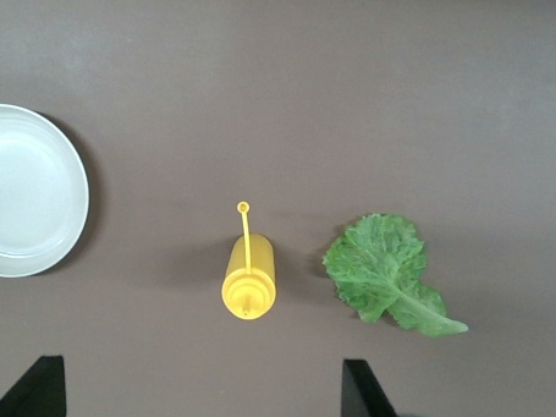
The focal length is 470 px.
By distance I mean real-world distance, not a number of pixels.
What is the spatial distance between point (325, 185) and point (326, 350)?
0.20m

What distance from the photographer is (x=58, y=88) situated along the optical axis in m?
0.52

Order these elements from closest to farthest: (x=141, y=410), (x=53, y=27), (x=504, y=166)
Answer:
1. (x=53, y=27)
2. (x=504, y=166)
3. (x=141, y=410)

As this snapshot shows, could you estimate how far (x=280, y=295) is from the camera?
1.855ft

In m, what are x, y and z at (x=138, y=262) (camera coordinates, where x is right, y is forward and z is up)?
(-0.166, 0.553, -0.064)

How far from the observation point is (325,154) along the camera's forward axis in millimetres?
538

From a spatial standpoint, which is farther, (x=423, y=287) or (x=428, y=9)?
(x=423, y=287)

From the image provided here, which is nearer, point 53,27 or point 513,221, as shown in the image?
point 53,27

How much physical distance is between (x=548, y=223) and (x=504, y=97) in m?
0.15

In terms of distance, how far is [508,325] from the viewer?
577 mm

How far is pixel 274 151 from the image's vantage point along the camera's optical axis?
535mm

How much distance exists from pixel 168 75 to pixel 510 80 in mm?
374

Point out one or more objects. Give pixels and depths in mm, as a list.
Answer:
- lettuce leaf (383, 273): 539 mm

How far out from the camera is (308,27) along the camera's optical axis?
0.51 meters

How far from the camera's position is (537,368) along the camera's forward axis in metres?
0.59

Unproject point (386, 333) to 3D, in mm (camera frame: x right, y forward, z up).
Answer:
(128, 577, -148)

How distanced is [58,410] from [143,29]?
45.7cm

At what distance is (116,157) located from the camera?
1.742 ft
